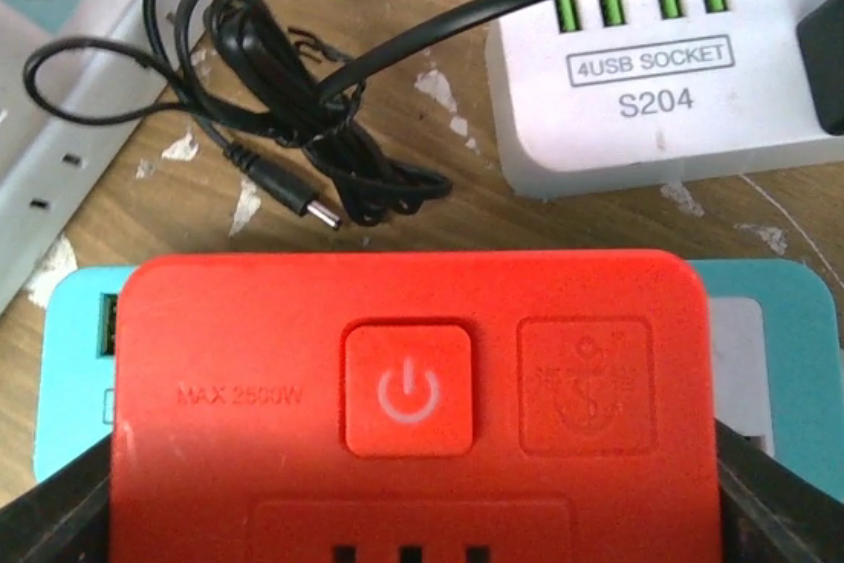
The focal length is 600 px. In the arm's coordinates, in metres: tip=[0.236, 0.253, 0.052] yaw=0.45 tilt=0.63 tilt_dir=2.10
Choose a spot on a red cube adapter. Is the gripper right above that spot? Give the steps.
Red cube adapter: pixel (421, 409)
Spot straight below the gripper: (415, 410)
Gap right in the image ≈ 0.003 m
Gap up in the image ≈ 0.007 m
Image right, in the arm's axes = (cos(yaw), sin(yaw)) = (cos(0.45), sin(0.45)) = (0.900, 0.435)
Image up, in the arm's axes = (-sin(yaw), cos(yaw)) = (-0.435, 0.900)
Move = gap right × image right + gap up × image up = 0.003 × (0.900, 0.435) + 0.007 × (-0.435, 0.900) = (0.000, 0.008) m
Target = tip + move = (0.236, 0.253) + (0.000, 0.008) = (0.236, 0.261) m
Length of the move = √(0.000² + 0.008²) = 0.008 m
Lined up (within 0.02 m)? 0.008 < 0.02, so yes
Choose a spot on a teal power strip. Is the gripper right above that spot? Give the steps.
Teal power strip: pixel (809, 412)
Spot straight below the gripper: (415, 410)
Gap right in the image ≈ 0.073 m
Gap up in the image ≈ -0.005 m
Image right, in the arm's axes = (cos(yaw), sin(yaw)) = (cos(0.45), sin(0.45)) = (0.900, 0.435)
Image up, in the arm's axes = (-sin(yaw), cos(yaw)) = (-0.435, 0.900)
Move = gap right × image right + gap up × image up = 0.073 × (0.900, 0.435) + (-0.005) × (-0.435, 0.900) = (0.068, 0.027) m
Target = tip + move = (0.236, 0.253) + (0.068, 0.027) = (0.304, 0.280) m
Length of the move = √(0.068² + 0.027²) = 0.073 m
Lined up (within 0.02 m)? 0.073 ≥ 0.02, so no
